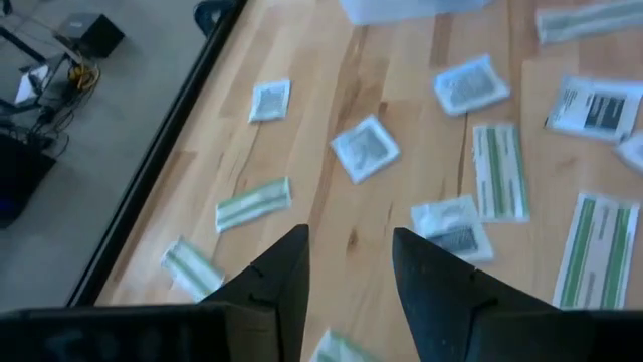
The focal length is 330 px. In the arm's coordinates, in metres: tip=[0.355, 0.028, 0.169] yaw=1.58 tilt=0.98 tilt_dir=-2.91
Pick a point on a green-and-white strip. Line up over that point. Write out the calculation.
Green-and-white strip: at (503, 195)
Spot straight below the gripper: (407, 327)
Gap right in the image ≈ 0.089 m
Gap up in the image ≈ 0.090 m
Image right, in the arm's axes = (cos(yaw), sin(yaw)) = (cos(1.58), sin(1.58)) = (-0.009, 1.000)
Image up, in the arm's axes = (-sin(yaw), cos(yaw)) = (-1.000, -0.009)
Move = gap right × image right + gap up × image up = 0.089 × (-0.009, 1.000) + 0.090 × (-1.000, -0.009) = (-0.091, 0.088) m
Target = tip + move = (0.355, 0.028) + (-0.091, 0.088) = (0.264, 0.116) m
Distance to move = √((-0.091)² + 0.088²) = 0.127 m
Already lined up (within 0.02 m)? 0.127 ≥ 0.02, so no
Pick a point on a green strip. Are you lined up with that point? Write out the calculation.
Green strip: at (581, 239)
Spot straight below the gripper: (407, 327)
Gap right in the image ≈ 0.127 m
Gap up in the image ≈ 0.048 m
Image right, in the arm's axes = (cos(yaw), sin(yaw)) = (cos(1.58), sin(1.58)) = (-0.009, 1.000)
Image up, in the arm's axes = (-sin(yaw), cos(yaw)) = (-1.000, -0.009)
Move = gap right × image right + gap up × image up = 0.127 × (-0.009, 1.000) + 0.048 × (-1.000, -0.009) = (-0.049, 0.127) m
Target = tip + move = (0.355, 0.028) + (-0.049, 0.127) = (0.306, 0.155) m
Distance to move = √((-0.049)² + 0.127²) = 0.136 m
Lined up (within 0.02 m)? 0.136 ≥ 0.02, so no
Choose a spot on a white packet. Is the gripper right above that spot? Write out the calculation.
White packet: at (469, 86)
Spot straight below the gripper: (407, 327)
Gap right in the image ≈ 0.090 m
Gap up in the image ≈ 0.206 m
Image right, in the arm's axes = (cos(yaw), sin(yaw)) = (cos(1.58), sin(1.58)) = (-0.009, 1.000)
Image up, in the arm's axes = (-sin(yaw), cos(yaw)) = (-1.000, -0.009)
Move = gap right × image right + gap up × image up = 0.090 × (-0.009, 1.000) + 0.206 × (-1.000, -0.009) = (-0.207, 0.088) m
Target = tip + move = (0.355, 0.028) + (-0.207, 0.088) = (0.148, 0.116) m
Distance to move = √((-0.207)² + 0.088²) = 0.225 m
Lined up (within 0.02 m)? 0.225 ≥ 0.02, so no
